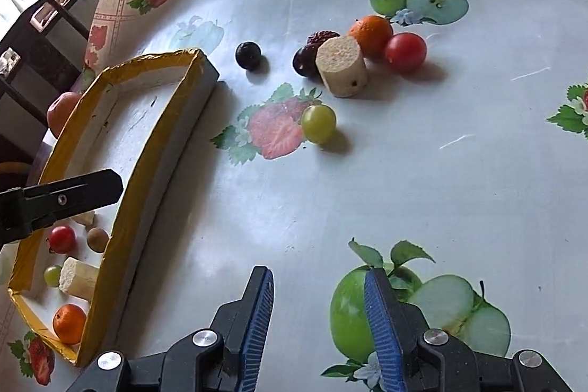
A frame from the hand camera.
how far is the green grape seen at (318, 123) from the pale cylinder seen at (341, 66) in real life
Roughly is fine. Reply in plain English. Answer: The direct distance between the pale cylinder and the green grape works out to 45 millimeters.
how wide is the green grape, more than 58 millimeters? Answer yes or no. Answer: no
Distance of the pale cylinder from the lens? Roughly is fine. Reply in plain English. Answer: Along the camera's viewing axis, the pale cylinder is 215 millimeters out.
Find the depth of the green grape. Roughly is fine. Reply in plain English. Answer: The camera's distance to the green grape comes out to 209 millimeters.
